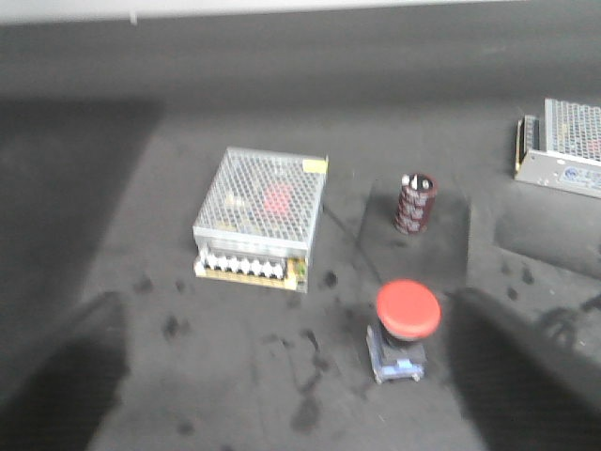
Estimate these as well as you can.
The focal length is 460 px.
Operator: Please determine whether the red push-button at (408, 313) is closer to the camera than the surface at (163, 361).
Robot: yes
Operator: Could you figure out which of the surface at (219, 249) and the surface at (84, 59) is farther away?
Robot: surface at (84, 59)
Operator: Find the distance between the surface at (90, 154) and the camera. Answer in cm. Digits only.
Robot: 51.0
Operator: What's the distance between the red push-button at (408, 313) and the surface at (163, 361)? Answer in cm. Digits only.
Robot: 18.1
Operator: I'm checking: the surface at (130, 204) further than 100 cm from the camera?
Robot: no
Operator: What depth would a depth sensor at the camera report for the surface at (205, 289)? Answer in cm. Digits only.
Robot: 38.6
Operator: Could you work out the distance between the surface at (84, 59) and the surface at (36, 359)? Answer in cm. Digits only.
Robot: 66.0
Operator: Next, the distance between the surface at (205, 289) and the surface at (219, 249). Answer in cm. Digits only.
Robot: 3.6
